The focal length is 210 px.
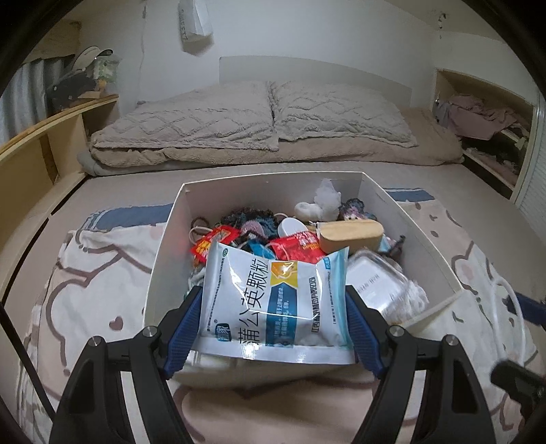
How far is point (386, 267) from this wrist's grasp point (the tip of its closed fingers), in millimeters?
138

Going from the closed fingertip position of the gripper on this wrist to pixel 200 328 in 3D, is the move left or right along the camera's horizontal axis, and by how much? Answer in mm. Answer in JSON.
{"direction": "left", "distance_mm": 37}

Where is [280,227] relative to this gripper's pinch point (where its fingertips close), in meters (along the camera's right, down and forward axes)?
(0.013, -0.044, 0.170)

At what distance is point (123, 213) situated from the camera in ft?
1.30

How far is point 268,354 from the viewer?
0.10 metres

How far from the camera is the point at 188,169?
63.4 centimetres

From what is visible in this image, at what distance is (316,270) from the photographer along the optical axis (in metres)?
0.12

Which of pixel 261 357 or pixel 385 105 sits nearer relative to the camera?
pixel 261 357

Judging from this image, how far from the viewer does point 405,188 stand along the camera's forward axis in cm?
56.8

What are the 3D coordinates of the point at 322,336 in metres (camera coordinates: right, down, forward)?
(0.027, 0.052, 0.097)

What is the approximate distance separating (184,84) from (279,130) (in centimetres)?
58.9

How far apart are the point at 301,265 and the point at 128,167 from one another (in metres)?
0.74

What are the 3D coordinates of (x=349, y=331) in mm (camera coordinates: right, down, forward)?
(40, 49, 93)

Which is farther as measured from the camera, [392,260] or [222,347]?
[392,260]

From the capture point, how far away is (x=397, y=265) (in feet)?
0.81

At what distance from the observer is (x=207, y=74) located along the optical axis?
756mm

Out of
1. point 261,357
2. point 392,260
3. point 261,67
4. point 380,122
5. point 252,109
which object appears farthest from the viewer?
point 261,67

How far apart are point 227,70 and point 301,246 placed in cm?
96.7

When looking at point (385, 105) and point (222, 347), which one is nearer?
point (222, 347)

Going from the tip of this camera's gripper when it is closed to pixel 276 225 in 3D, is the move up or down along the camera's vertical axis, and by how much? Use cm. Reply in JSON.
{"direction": "up", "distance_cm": 4.8}

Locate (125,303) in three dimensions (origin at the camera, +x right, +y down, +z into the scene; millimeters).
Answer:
(-221, 105, 251)

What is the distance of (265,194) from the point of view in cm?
33.1

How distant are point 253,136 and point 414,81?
1191 mm

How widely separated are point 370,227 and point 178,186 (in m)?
0.50

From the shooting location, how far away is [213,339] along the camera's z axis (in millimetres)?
99

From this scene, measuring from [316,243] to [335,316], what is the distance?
0.18 m

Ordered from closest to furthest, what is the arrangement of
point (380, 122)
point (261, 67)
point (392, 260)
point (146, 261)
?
1. point (392, 260)
2. point (146, 261)
3. point (380, 122)
4. point (261, 67)
